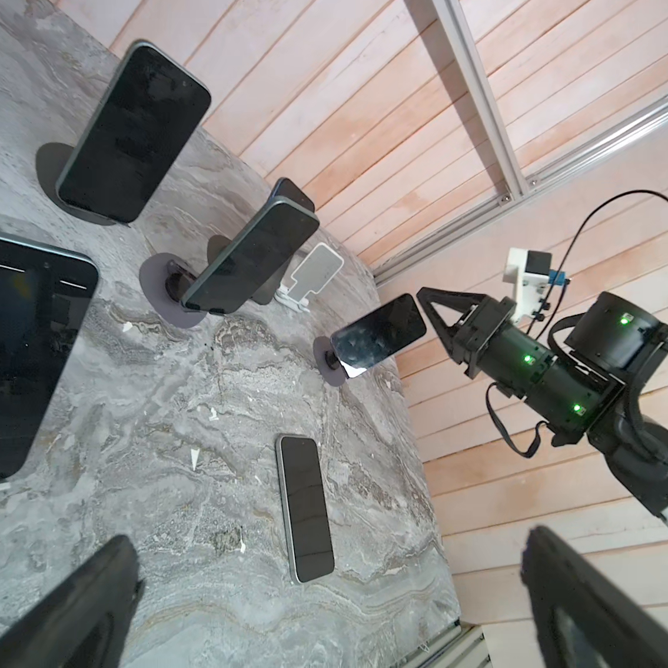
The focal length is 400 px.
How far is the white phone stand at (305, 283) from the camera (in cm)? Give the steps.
Real size ~ 10.8 cm
Edge pixels: (288, 307), (331, 249)
Size in pixels = sqrt((331 - 288)**2 + (307 - 249)**2) = 72 px
Distance = focal length * real size / size in pixels = 400 * 10.8 / 72 = 60.0 cm
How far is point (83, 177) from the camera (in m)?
0.338
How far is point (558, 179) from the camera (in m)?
0.847
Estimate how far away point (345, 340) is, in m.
0.599
